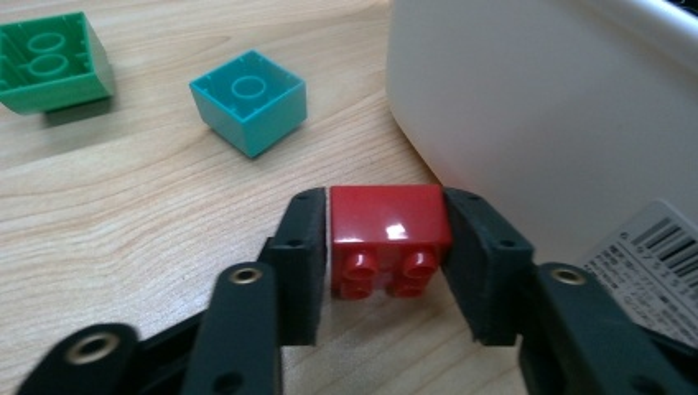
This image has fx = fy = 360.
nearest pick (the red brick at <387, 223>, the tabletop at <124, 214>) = the red brick
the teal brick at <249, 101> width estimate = 3.7 centimeters
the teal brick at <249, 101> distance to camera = 13.4 centimeters
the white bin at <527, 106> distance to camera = 7.8 centimeters
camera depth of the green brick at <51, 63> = 14.0 centimeters
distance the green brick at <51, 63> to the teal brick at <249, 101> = 8.2 centimeters
